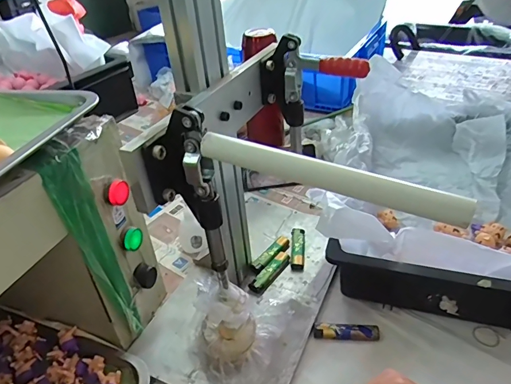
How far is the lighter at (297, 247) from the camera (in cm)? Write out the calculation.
Opposite edges: (298, 228), (297, 271)
True span ≈ 6.8 cm
Apparent span = √((298 - 297)² + (271 - 228)²) = 43 px
Focal length ≈ 400 px
Depth = focal length · true span / apparent span = 400 · 6.8 / 43 = 63.3 cm
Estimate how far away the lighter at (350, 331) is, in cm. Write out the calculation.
Opposite edges: (313, 330), (379, 333)
True span ≈ 8.5 cm
Apparent span = √((379 - 313)² + (333 - 330)²) = 66 px
Depth = focal length · true span / apparent span = 400 · 8.5 / 66 = 51.5 cm
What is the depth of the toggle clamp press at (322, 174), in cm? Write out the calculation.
Opposite edges: (289, 34), (434, 219)
True span ≈ 23.6 cm
Apparent span = √((434 - 289)² + (219 - 34)²) = 235 px
Depth = focal length · true span / apparent span = 400 · 23.6 / 235 = 40.2 cm
